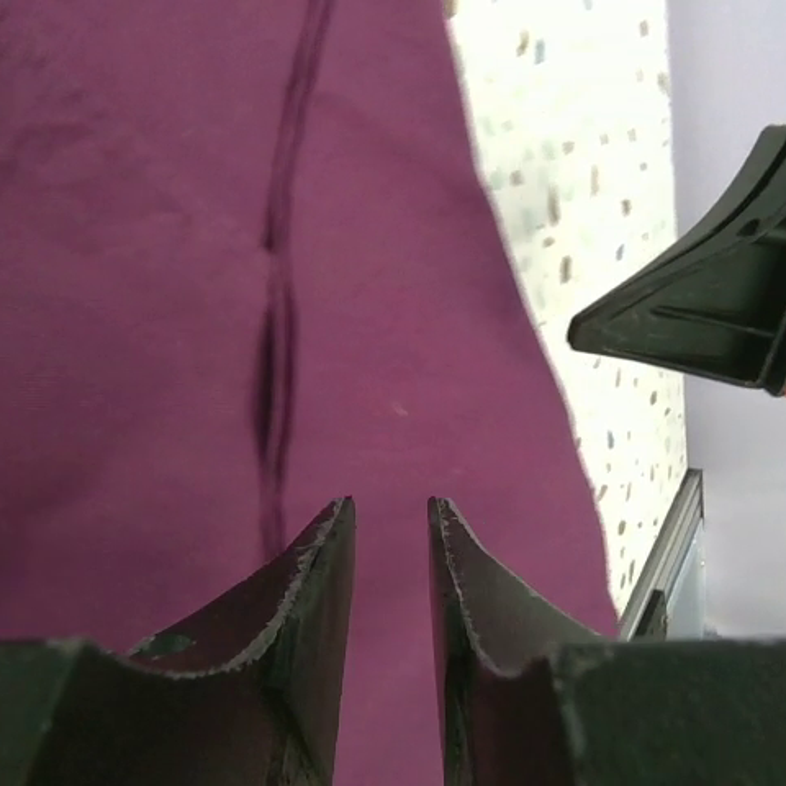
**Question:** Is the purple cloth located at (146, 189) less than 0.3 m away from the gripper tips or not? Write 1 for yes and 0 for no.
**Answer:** 1

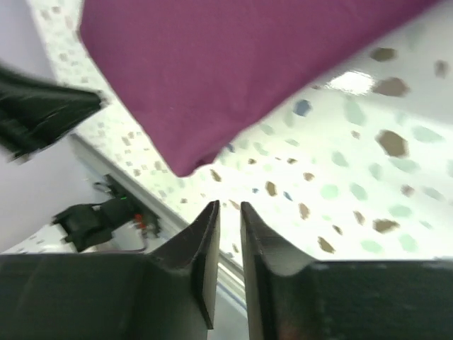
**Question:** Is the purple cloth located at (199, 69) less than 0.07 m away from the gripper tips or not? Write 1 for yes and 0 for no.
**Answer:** 0

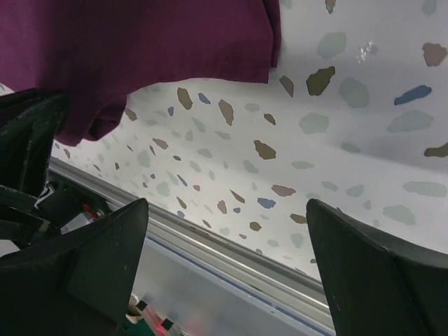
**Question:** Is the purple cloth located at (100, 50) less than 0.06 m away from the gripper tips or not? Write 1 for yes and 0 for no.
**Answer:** 0

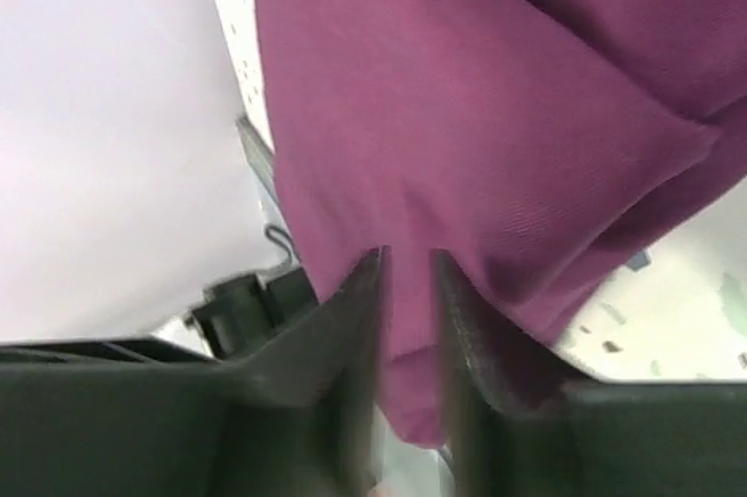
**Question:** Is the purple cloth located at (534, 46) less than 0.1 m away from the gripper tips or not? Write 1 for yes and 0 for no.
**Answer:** 1

